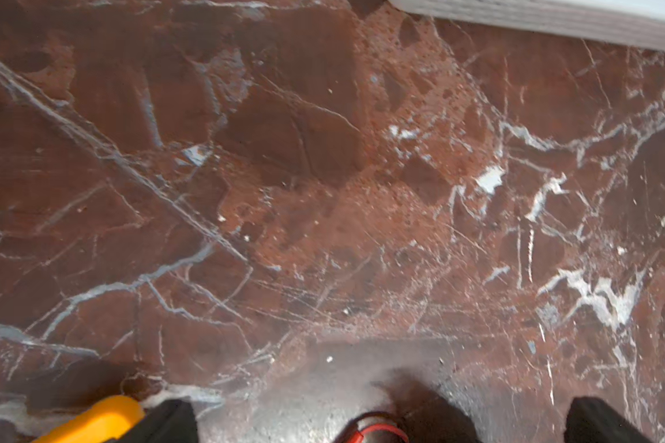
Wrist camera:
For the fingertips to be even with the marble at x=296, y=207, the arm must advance 4.9 in.
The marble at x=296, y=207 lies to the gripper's left.
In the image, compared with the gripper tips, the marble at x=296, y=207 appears higher.
